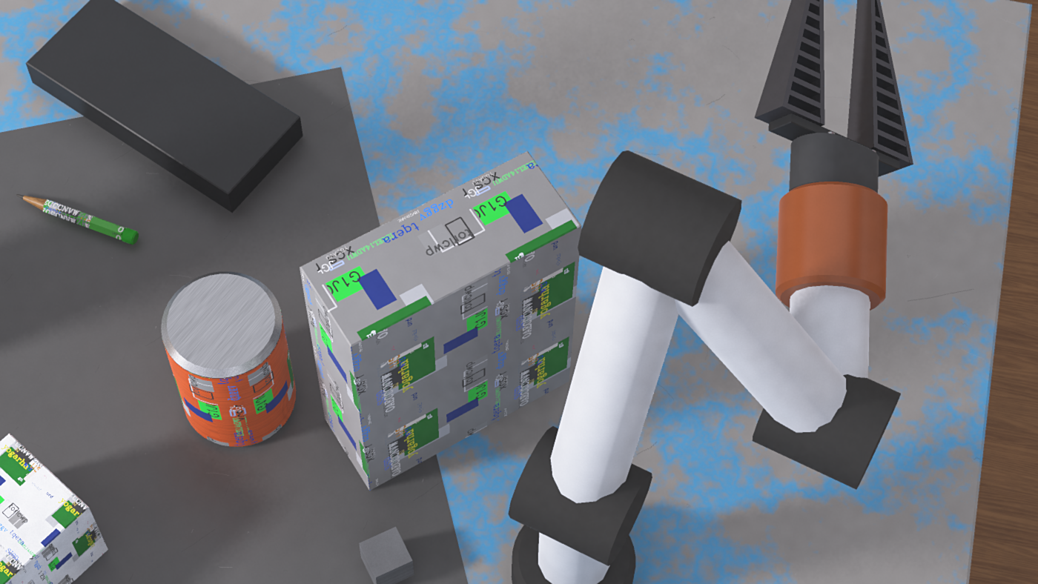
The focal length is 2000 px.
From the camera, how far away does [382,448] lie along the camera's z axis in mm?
1248

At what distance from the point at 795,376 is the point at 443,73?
0.482 metres

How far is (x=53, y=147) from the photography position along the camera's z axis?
4.634 ft

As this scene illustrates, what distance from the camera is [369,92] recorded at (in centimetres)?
143.9

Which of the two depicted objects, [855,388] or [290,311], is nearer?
[855,388]

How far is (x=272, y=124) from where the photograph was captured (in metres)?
1.394

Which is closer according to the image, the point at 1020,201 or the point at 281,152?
the point at 281,152

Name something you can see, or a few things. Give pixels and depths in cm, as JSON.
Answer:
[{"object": "box", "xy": [166, 101], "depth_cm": 140.2}, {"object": "can", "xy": [230, 358], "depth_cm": 121.2}]

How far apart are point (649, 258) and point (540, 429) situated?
351 mm

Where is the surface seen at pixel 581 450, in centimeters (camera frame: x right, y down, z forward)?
(3.4, 8.6, 109.4)

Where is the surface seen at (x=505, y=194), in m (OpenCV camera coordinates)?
(-0.008, -0.056, 1.159)

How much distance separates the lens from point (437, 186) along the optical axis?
4.600 ft

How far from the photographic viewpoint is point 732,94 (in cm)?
144.3

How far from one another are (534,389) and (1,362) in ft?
1.167

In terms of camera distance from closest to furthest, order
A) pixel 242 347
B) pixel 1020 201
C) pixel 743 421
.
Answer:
pixel 242 347
pixel 743 421
pixel 1020 201

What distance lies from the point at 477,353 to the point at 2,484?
0.979 feet

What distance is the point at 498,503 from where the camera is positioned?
128.8cm

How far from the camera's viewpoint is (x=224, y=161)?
1378 millimetres
